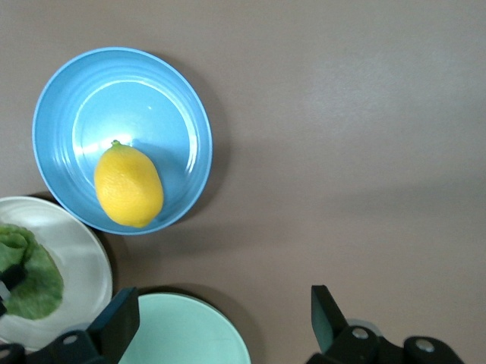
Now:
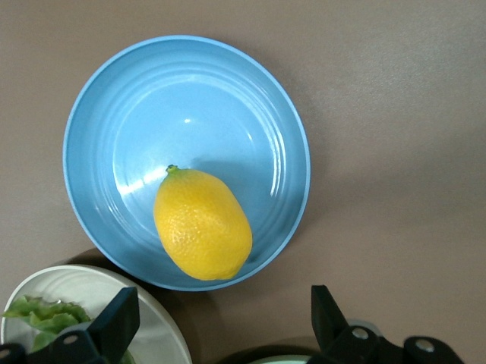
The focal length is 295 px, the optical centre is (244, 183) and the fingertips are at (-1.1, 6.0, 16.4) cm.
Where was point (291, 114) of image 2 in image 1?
[204, 123]
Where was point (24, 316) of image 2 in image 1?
out of view
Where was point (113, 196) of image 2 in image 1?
[68, 152]
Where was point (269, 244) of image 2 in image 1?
[176, 210]
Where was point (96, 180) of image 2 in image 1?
[57, 137]
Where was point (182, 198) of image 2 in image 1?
[115, 164]
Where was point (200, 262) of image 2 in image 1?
[119, 210]
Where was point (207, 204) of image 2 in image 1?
[131, 172]
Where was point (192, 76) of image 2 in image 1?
[144, 80]
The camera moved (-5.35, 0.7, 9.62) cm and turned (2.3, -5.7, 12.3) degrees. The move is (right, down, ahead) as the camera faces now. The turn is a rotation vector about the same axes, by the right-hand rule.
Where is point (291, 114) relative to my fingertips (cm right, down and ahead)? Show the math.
Same point in image 1: (204, 123)
Lens distortion: small
Corrected for the turn = (204, 123) rotated by (-2.3, 5.7, -12.3) degrees = (223, 142)
Shift in x = 223 − 291 = -68 px
Pixels from centre = 223 − 244 = -21 px
Depth = (focal length × move right − pixels from centre × move ahead) / shift = (295 × (-5.35) − (-21) × 9.62) / (-68) = (-1578.25 − (-202.02)) / (-68) = -1376.23 / (-68) = 20.2 cm
Right of the camera = (x − centre x) × depth / focal length = (291 − 244) × 20.2 / 295 = 3.2 cm
Down from the camera = (y − centre y) × depth / focal length = (114 − 183) × 20.2 / 295 = -4.7 cm
From the fingertips = (right, down, depth) − fingertips = (3.2, -4.7, 20.2) − (-1.1, 6.0, 16.4) = (4.3, -10.7, 3.8) cm
Would closing now pinch that exact spot? no
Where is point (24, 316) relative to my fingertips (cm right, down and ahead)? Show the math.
Same point in image 1: out of view, so can't triangulate
Depth by eye ≈ 25.7 cm
Right of the camera ≈ -19.4 cm
Down from the camera ≈ 11.8 cm
From the fingertips = (right, down, depth) − fingertips = (-19.4, 11.8, 25.7) − (-1.1, 6.0, 16.4) = (-18.3, 5.8, 9.3) cm
Would closing now pinch that exact spot? no
